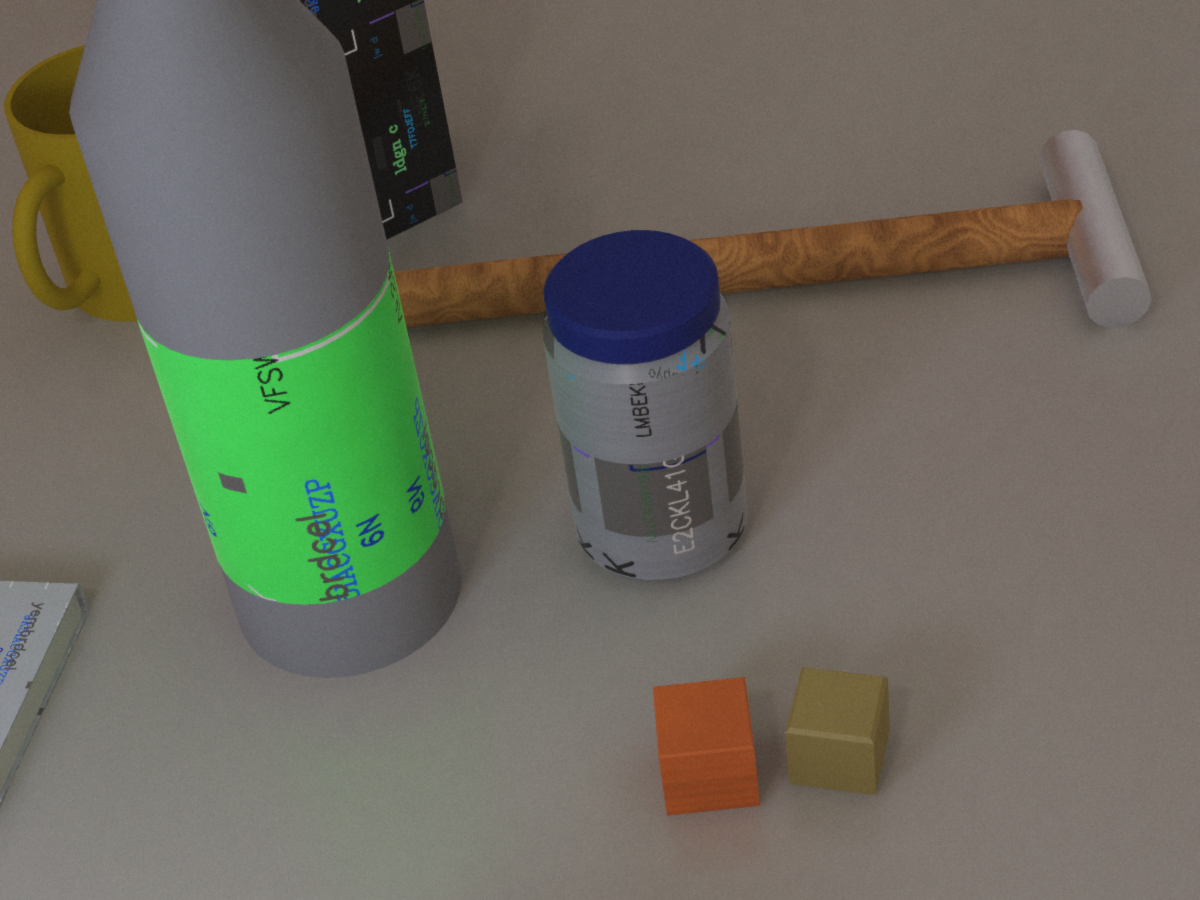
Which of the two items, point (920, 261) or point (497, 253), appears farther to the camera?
point (497, 253)

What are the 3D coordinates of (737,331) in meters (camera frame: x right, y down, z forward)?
(0.060, -0.051, 0.906)

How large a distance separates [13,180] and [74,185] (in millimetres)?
167

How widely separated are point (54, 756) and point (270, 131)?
0.270 metres

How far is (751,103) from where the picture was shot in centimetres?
103.7

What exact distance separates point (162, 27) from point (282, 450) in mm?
154

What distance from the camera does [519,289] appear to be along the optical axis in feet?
2.997

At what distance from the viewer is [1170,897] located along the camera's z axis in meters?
0.668

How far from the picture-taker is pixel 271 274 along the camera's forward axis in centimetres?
65.8

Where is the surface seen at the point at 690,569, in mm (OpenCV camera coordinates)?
(34, 45, 790)

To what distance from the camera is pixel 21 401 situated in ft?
3.040

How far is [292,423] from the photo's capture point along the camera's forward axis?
69.7cm

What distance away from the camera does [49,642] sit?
0.789 meters

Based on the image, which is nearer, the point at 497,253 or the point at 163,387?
the point at 163,387

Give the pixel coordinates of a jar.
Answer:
(646,403)

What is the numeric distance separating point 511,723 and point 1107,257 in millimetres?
325

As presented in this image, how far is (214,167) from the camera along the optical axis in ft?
2.063

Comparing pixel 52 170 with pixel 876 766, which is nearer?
pixel 876 766
